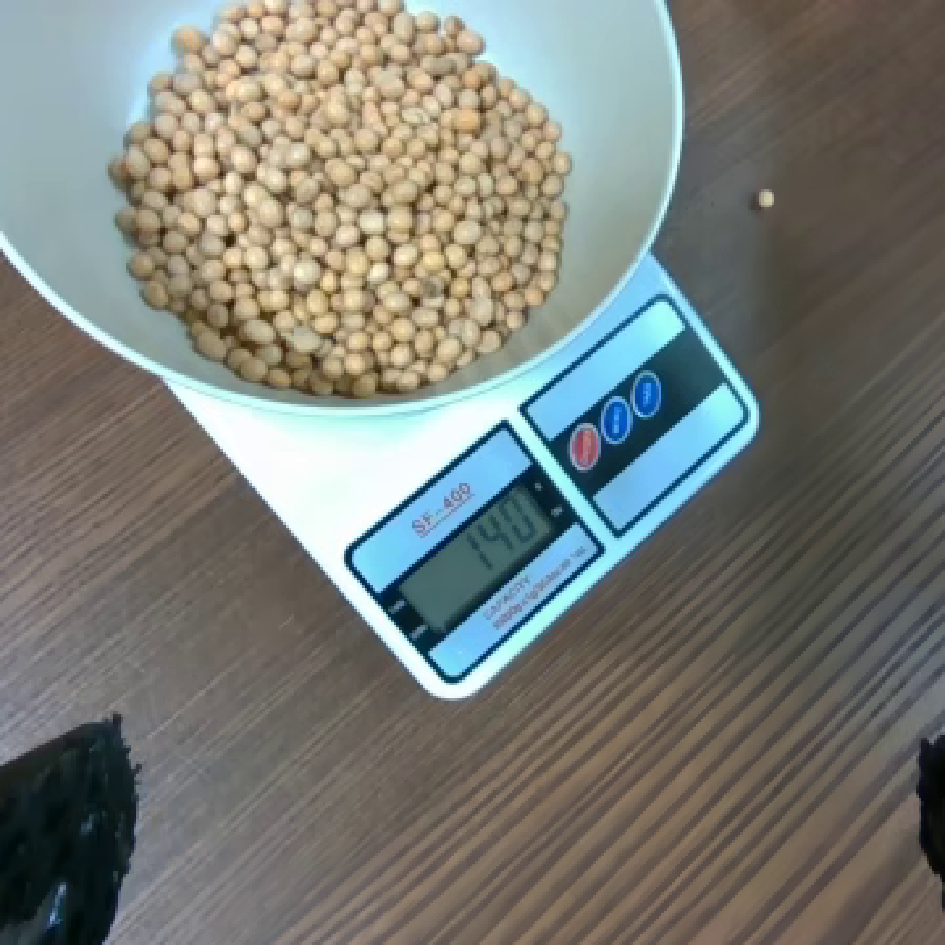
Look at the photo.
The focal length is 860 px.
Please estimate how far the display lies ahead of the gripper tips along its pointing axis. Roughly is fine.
Approx. 169 millimetres
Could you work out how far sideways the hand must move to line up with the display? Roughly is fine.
Left 13 millimetres
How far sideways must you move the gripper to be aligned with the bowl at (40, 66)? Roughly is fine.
Left 123 millimetres
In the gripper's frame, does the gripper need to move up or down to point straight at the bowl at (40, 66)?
Up
